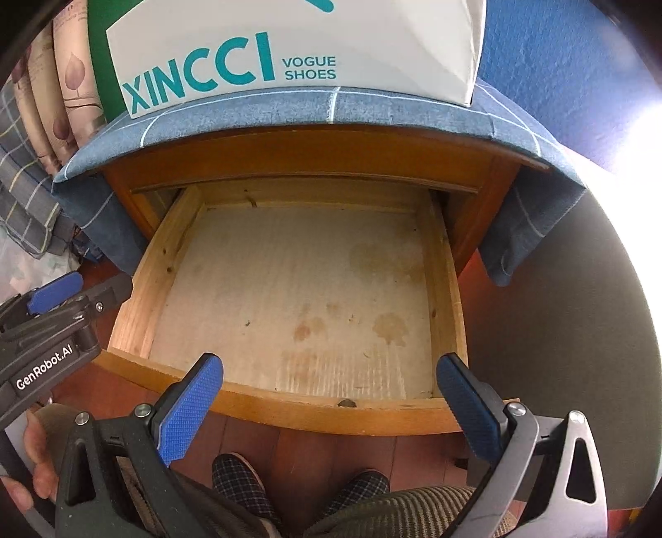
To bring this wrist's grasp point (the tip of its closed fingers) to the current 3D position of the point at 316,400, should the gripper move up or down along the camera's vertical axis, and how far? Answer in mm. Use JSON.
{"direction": "down", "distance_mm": 58}

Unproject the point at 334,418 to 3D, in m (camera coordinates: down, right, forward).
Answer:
(0.109, 0.007, 0.177)

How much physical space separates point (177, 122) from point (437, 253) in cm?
28.5

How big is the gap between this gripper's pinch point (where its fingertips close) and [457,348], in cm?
13.9

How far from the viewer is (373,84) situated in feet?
0.385

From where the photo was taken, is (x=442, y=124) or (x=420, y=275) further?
(x=420, y=275)

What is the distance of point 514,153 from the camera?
0.363ft

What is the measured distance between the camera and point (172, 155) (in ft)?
0.634

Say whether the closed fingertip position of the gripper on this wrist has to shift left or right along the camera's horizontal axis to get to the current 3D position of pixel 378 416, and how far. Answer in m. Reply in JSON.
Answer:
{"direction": "right", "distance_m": 0.040}

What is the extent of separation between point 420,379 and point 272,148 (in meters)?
0.277

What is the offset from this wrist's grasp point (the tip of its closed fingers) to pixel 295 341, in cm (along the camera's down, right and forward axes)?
(3.4, -3.7, 15.2)

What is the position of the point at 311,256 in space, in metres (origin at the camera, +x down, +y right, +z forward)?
(-0.031, -0.020, 0.342)

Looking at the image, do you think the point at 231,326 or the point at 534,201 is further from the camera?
the point at 231,326

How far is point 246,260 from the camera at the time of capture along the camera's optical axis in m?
0.337

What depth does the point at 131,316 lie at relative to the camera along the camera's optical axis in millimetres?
239

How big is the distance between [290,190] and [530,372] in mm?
424

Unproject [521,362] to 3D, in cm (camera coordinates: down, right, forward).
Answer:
(10.8, 25.3, 24.3)

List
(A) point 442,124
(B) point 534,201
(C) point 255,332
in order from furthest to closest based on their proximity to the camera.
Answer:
(C) point 255,332 → (B) point 534,201 → (A) point 442,124

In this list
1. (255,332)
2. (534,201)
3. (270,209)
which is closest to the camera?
(534,201)

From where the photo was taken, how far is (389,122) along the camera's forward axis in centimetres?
10.9

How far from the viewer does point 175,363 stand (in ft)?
0.864

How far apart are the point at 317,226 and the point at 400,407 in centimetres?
27.6

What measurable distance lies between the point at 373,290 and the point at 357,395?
131 millimetres

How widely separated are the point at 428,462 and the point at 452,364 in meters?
0.515

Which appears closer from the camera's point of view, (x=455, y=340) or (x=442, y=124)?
(x=442, y=124)

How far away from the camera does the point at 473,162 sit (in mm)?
172

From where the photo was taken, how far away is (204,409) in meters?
0.084
